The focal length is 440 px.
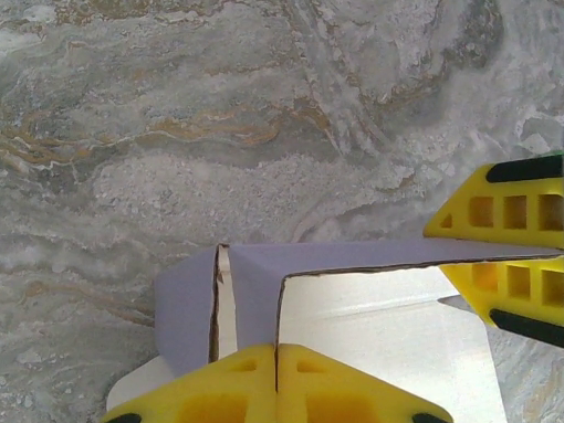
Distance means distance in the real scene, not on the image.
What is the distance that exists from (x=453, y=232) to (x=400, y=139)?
0.198 m

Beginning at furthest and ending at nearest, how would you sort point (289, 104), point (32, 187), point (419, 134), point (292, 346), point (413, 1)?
point (413, 1)
point (419, 134)
point (289, 104)
point (32, 187)
point (292, 346)

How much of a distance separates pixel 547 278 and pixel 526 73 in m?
0.360

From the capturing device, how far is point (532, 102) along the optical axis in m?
0.407

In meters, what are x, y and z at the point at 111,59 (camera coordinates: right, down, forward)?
(-0.107, -0.095, 0.266)

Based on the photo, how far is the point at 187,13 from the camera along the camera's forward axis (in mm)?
293

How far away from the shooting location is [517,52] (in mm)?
416

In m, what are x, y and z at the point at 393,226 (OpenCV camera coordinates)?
(0.080, 0.011, 0.315)

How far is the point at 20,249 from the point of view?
0.733ft

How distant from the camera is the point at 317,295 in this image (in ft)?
0.903

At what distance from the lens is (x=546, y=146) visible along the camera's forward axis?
1.310 ft

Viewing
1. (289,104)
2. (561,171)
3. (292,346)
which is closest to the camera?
(292,346)

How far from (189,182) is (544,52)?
1.259 feet

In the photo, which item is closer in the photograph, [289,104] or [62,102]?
[62,102]

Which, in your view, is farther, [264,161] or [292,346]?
[264,161]

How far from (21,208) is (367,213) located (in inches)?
8.54

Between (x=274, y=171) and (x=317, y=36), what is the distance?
0.390 ft

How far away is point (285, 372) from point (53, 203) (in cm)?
20.5

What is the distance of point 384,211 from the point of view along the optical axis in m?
0.316

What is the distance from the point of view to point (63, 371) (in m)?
0.218

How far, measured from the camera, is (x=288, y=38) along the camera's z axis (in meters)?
0.320

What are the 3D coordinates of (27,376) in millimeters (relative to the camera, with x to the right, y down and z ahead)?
(-128, 82, 212)

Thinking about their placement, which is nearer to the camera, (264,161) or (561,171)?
(561,171)
